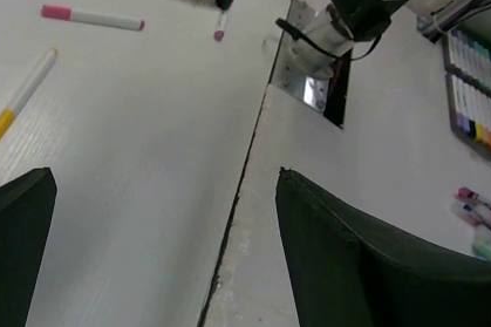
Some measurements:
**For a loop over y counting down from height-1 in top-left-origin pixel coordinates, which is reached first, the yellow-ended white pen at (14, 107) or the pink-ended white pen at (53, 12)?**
The yellow-ended white pen.

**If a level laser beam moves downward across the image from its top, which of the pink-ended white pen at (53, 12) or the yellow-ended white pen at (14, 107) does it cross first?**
The pink-ended white pen.

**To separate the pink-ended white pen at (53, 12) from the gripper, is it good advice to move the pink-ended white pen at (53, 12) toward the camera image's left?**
Yes.

